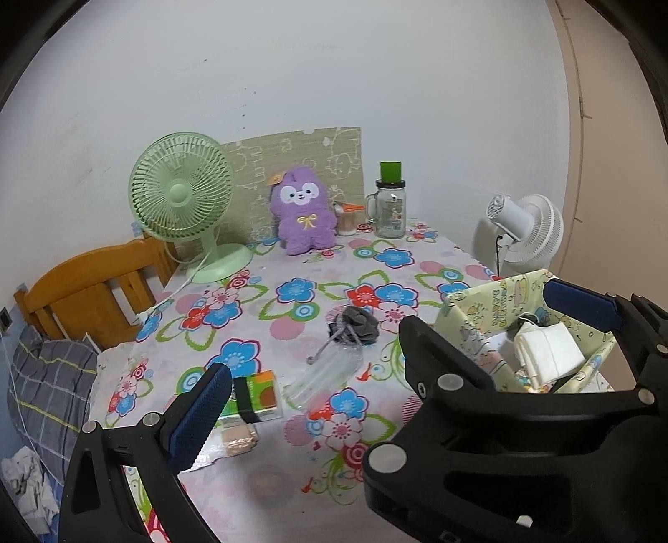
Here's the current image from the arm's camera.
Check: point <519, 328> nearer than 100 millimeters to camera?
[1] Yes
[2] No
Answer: [2]
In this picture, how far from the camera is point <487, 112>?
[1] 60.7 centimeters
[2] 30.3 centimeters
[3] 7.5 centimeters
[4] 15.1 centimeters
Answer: [1]
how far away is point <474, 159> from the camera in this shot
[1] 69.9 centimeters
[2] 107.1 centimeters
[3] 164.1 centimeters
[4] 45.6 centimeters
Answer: [1]
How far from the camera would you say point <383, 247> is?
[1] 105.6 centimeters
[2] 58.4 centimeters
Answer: [2]
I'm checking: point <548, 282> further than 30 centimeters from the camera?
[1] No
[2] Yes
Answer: [1]
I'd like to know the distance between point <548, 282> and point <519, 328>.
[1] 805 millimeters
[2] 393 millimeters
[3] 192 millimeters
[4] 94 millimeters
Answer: [3]
